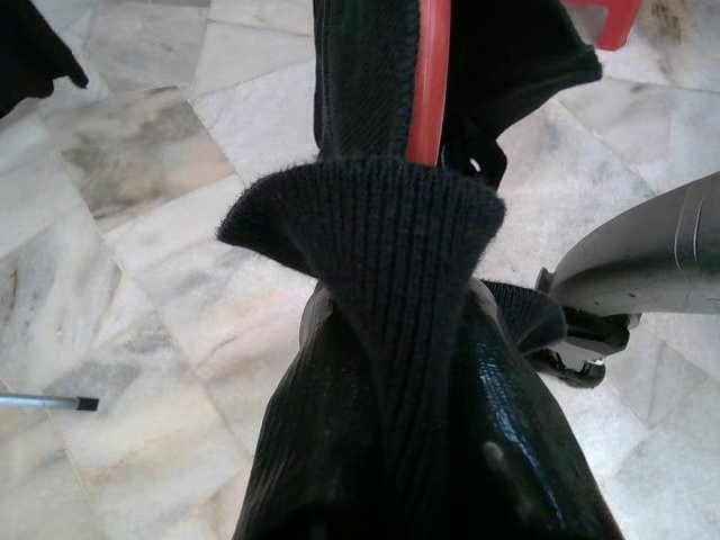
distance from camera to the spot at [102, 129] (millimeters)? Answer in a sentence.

From the viewpoint of this photo, the spot at [102, 129] is 1002 millimeters away.

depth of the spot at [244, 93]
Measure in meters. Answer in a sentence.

The distance from the camera to the spot at [244, 93] is 1.011 meters.

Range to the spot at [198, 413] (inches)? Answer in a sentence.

Along the camera's viewing axis, the spot at [198, 413] is 31.4 inches out.

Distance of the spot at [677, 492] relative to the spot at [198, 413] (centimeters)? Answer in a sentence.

The direct distance between the spot at [198, 413] and the spot at [677, 492] works out to 78.2 centimeters.

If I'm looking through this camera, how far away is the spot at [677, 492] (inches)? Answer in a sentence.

From the lens, the spot at [677, 492] is about 26.9 inches away.

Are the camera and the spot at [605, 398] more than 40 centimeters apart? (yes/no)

Yes.

